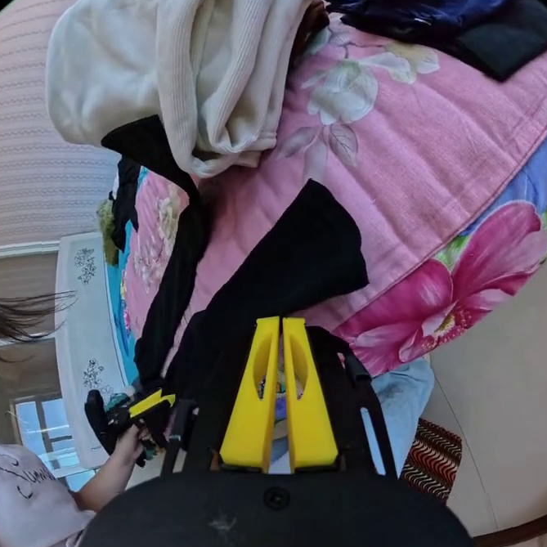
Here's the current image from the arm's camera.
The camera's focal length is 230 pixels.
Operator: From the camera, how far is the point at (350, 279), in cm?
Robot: It's roughly 16.8 centimeters from the lens.
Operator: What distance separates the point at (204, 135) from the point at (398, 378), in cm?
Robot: About 53.0 centimeters.
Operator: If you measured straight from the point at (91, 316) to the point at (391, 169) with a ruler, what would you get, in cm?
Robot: Around 171.5 centimeters, point to point.
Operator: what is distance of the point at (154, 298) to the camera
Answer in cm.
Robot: 54.9 centimeters from the camera.
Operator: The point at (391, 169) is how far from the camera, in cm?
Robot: Close to 15.0 centimeters.
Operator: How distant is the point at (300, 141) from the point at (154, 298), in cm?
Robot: My estimate is 51.1 centimeters.
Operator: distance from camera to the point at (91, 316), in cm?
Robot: 123.4 centimeters, roughly.
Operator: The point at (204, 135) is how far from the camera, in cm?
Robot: It's about 16.2 centimeters away.
